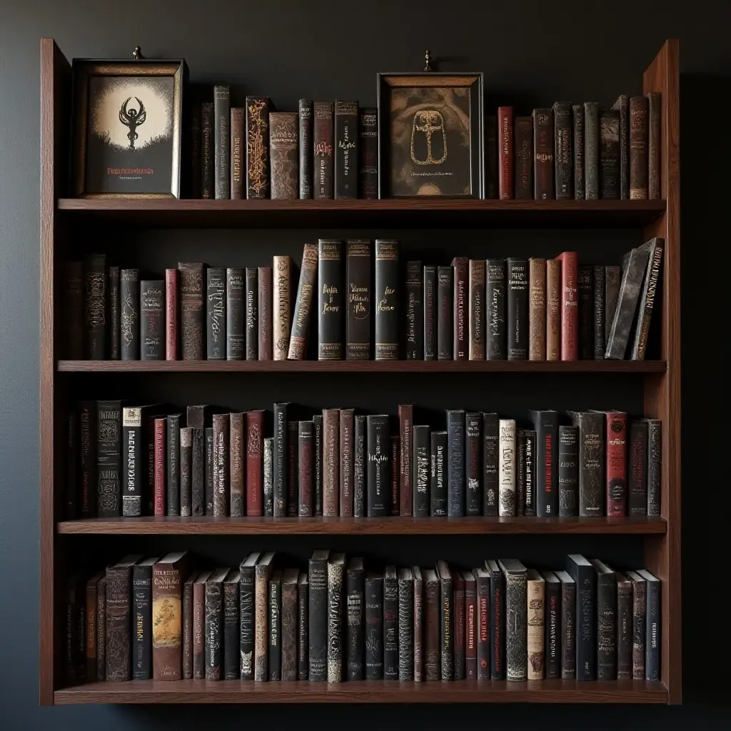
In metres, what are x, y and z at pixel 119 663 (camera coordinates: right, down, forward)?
(-0.57, 0.69, 1.62)

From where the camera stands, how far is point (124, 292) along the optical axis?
1639 millimetres

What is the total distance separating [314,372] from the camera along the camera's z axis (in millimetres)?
1713

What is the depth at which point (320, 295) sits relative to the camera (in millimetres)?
1595

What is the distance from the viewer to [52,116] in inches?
61.9

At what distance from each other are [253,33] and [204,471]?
3.69ft

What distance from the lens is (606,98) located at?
179cm

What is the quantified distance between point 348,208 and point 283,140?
0.75 feet

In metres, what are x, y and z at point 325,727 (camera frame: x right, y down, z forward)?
(-0.10, 0.94, 1.82)

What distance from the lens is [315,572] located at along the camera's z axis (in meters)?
1.62

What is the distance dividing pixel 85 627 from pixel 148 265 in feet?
2.94

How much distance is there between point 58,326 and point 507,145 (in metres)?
1.11

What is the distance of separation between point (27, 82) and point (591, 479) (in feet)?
5.71

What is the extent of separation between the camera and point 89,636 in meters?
1.65

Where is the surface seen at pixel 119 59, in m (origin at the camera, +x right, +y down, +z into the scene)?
(-0.58, -0.72, 1.65)

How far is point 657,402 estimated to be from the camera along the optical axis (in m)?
1.65

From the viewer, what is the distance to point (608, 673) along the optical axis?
5.27 feet

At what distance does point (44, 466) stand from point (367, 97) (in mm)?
1189
